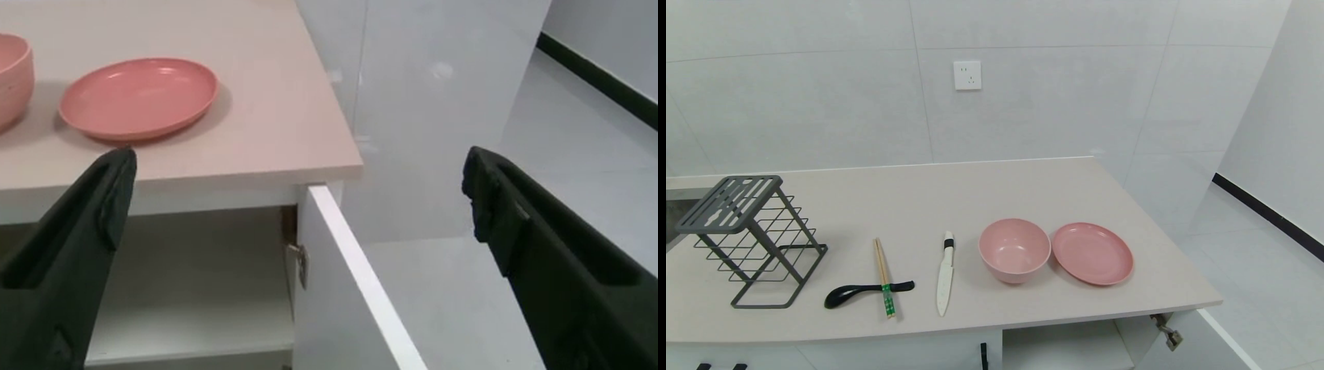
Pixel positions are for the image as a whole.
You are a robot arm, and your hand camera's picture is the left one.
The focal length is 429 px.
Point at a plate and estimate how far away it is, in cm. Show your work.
Position in the image: (139, 99)
Opposite edges: (58, 106), (216, 96)
Apparent size = sqrt((216 - 58)^2 + (106 - 96)^2) = 158 px
Actual size ≈ 16.4 cm
Depth = focal length * actual size / apparent size = 429 * 16.4 / 158 = 44.5 cm
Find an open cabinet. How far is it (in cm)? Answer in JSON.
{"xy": [195, 301], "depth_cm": 68.3}
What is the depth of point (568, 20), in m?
1.87
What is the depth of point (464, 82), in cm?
103.5
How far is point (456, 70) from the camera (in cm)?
101.2
